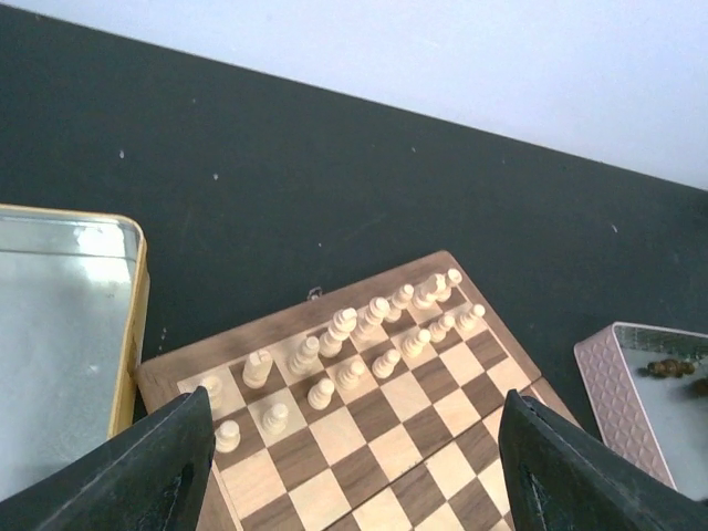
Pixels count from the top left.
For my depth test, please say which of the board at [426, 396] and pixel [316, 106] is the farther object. Pixel [316, 106]
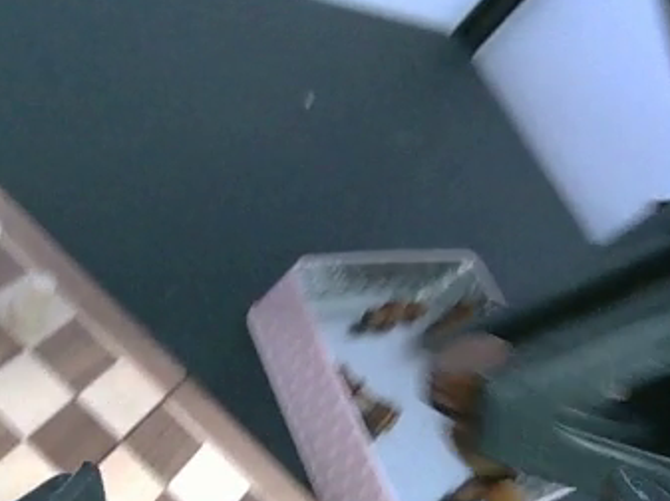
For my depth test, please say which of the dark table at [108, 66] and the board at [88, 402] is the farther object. The dark table
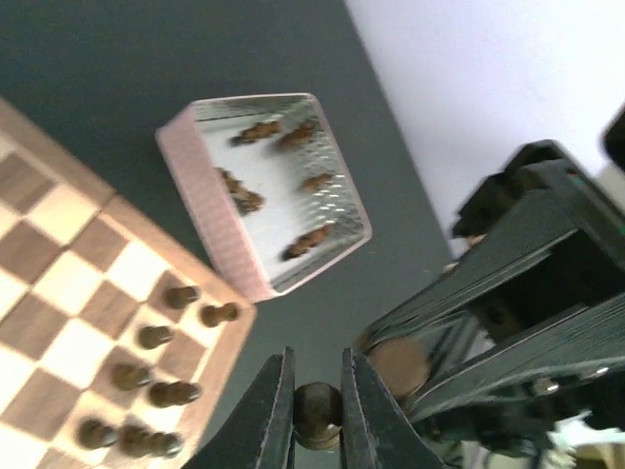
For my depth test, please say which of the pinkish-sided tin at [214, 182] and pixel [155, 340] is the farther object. The pinkish-sided tin at [214, 182]
